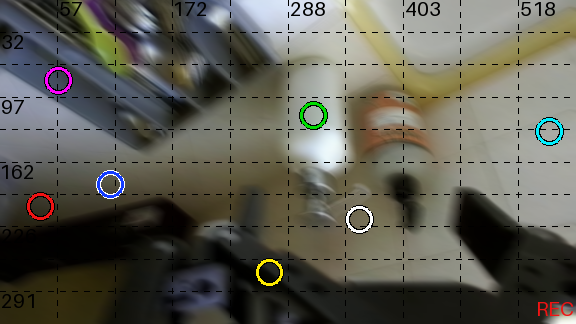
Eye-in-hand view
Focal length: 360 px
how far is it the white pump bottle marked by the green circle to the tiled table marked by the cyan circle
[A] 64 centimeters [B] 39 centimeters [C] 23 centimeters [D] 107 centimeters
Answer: C
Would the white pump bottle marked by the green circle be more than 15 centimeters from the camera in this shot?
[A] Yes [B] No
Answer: A
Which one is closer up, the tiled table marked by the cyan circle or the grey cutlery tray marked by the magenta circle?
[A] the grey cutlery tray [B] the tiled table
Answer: B
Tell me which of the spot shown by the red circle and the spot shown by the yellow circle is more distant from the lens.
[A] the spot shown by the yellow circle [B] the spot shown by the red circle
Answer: B
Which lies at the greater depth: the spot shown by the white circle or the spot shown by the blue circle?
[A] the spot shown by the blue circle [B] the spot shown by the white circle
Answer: A
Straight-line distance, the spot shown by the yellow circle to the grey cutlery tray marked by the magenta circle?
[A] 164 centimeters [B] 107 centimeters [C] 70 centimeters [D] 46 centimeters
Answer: D
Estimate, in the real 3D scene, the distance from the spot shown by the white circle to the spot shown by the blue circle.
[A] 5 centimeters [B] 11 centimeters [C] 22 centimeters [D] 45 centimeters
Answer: D
